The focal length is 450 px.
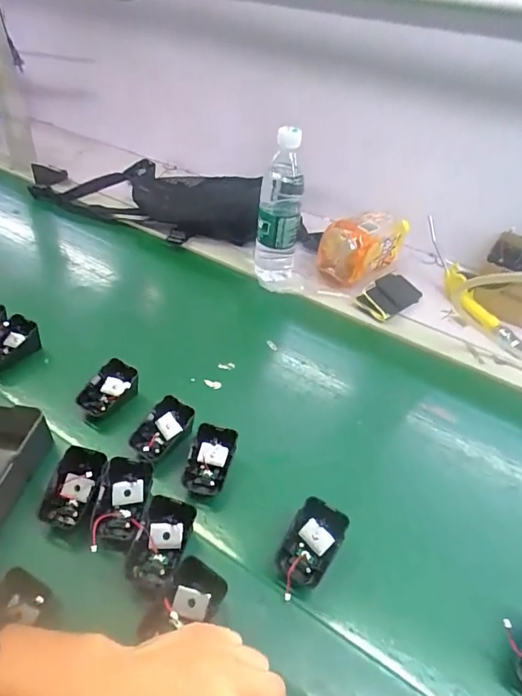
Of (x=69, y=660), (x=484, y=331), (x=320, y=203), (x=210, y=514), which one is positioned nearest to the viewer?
(x=69, y=660)

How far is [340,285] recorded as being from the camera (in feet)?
2.395

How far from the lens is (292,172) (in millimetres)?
669

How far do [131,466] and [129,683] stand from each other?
0.592ft

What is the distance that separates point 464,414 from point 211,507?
0.353 m

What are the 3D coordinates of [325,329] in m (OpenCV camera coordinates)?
(0.090, -0.026, 0.633)

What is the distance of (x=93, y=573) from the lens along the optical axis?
1.304 feet

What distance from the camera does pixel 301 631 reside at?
0.361m

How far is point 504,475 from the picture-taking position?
1.669 feet

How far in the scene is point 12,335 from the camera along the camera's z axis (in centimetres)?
55.9

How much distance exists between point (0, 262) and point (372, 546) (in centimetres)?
99.8

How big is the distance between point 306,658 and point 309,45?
0.862 m

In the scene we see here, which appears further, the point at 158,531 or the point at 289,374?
the point at 289,374

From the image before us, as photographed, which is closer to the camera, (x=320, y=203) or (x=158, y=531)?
(x=158, y=531)

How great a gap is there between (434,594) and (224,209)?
64.2 centimetres

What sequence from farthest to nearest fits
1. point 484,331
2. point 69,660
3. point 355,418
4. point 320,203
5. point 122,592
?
1. point 320,203
2. point 484,331
3. point 355,418
4. point 122,592
5. point 69,660

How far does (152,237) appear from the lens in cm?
83.1

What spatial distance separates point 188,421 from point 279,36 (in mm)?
620

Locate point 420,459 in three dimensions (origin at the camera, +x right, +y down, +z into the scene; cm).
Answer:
(18.8, 13.1, 53.0)

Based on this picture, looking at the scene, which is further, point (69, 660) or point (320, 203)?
point (320, 203)

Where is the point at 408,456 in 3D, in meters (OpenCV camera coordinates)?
(0.175, 0.128, 0.532)

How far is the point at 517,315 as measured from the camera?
0.697m

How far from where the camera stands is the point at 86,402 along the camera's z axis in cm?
51.2
